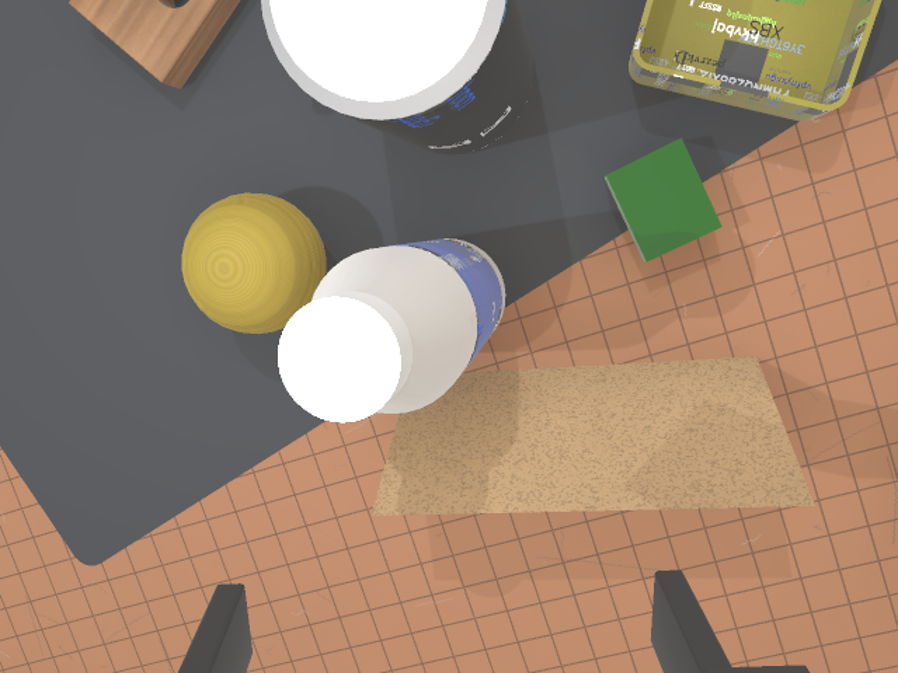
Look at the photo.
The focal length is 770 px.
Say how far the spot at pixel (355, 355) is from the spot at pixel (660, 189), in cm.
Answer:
About 16.1 centimeters.
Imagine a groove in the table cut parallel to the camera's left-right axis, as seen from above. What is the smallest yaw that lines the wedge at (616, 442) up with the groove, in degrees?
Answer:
About 5°.
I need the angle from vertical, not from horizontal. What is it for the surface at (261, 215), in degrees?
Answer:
About 37°.
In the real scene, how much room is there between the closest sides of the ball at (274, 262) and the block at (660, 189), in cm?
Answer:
About 11.5 centimeters.
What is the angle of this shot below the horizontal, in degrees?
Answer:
About 77°.
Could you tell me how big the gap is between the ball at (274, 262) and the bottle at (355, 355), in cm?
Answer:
About 2.3 centimeters.
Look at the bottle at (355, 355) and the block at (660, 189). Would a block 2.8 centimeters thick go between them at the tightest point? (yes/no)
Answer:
Yes.
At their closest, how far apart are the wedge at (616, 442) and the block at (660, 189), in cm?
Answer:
About 4.3 centimeters.
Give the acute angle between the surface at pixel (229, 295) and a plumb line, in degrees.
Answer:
About 68°.
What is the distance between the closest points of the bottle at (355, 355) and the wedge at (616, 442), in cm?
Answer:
About 0.9 centimeters.
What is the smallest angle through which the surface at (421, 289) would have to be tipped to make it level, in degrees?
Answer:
About 69°.
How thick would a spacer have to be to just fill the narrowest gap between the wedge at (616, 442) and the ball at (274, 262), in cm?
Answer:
About 5.3 centimeters.
